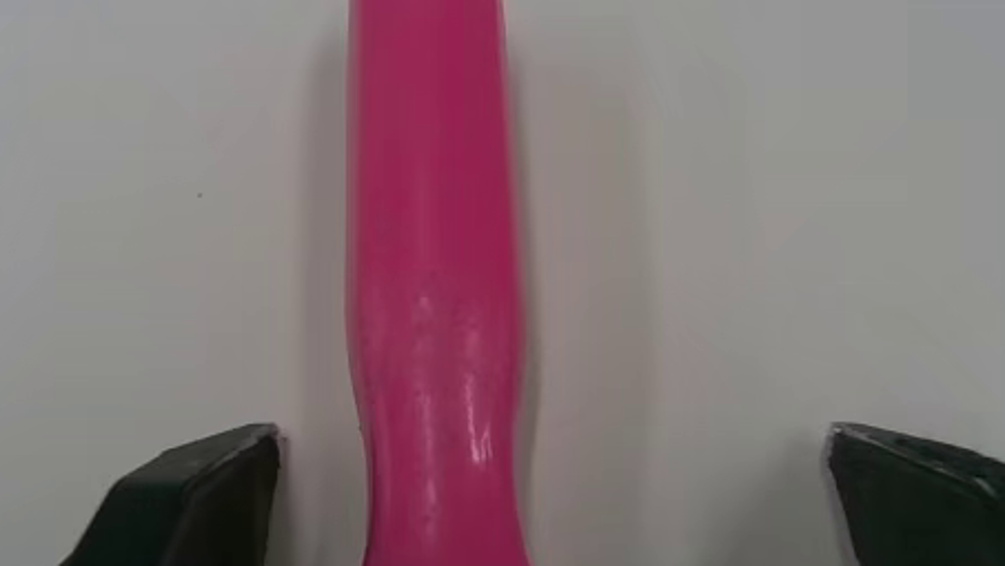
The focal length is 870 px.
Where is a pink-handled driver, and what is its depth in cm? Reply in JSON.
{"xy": [433, 278], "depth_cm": 9.6}
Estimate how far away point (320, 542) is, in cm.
10.3
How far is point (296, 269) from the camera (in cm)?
11.6
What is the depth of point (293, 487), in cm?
10.5
